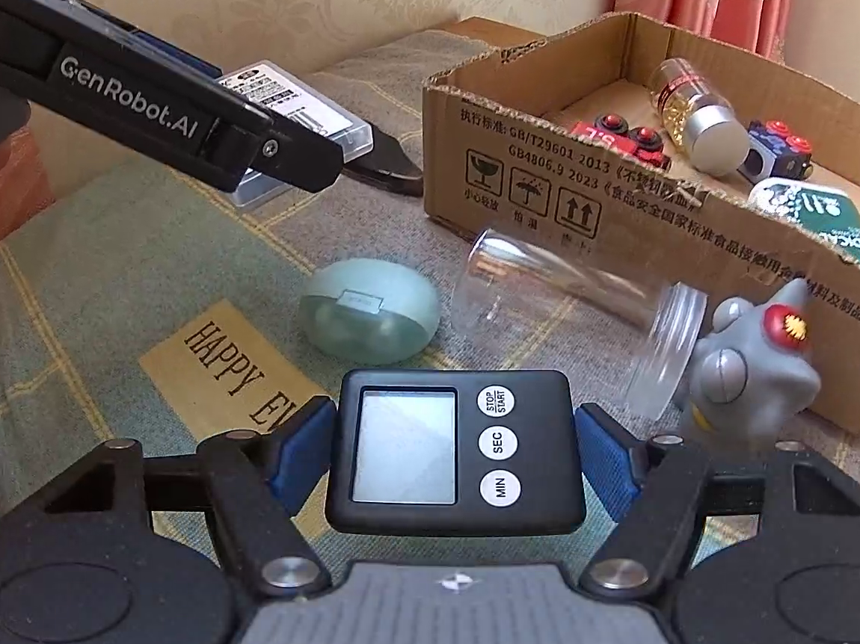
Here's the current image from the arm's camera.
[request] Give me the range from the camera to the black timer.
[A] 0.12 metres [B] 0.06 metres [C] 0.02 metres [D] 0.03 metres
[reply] [A] 0.12 metres
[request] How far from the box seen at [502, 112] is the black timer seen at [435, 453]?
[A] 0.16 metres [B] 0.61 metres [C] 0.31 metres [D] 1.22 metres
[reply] [A] 0.16 metres
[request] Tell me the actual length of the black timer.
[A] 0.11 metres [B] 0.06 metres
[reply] [B] 0.06 metres
